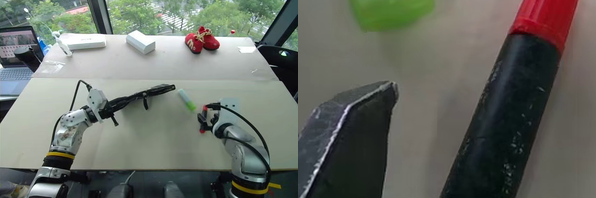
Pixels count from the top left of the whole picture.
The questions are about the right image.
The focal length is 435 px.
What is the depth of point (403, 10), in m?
0.143
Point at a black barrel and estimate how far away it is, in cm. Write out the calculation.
Pixel: (495, 147)
Edges: (460, 148), (523, 173)
Apparent span = √((523 − 460)² + (173 − 148)²) = 68 px
Real span ≈ 1.8 cm
Depth = focal length × real span ÷ apparent span = 435 × 1.8 ÷ 68 = 11.5 cm
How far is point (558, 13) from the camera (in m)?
0.138
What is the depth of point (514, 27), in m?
0.136
